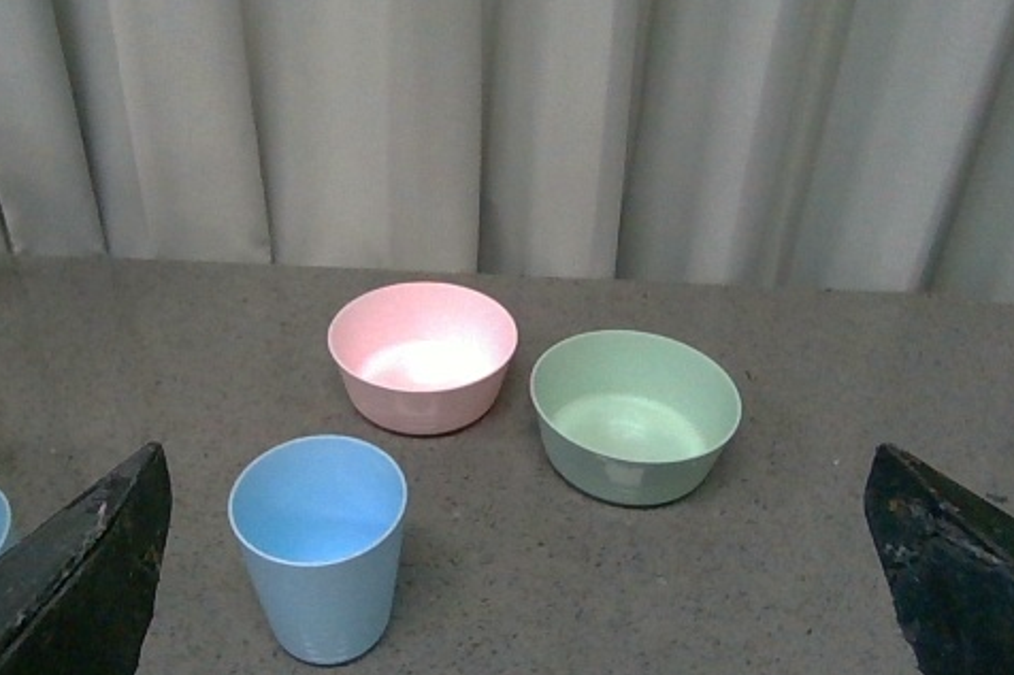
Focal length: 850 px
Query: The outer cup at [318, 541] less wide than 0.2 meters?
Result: Yes.
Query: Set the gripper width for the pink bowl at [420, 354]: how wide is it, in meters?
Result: Close to 0.113 meters.
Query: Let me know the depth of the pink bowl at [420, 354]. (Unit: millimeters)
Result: About 585 millimeters.
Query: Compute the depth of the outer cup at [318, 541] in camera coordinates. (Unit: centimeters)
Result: Approximately 41.7 centimeters.
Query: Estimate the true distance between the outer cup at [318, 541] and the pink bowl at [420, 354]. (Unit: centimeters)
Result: About 19.1 centimeters.
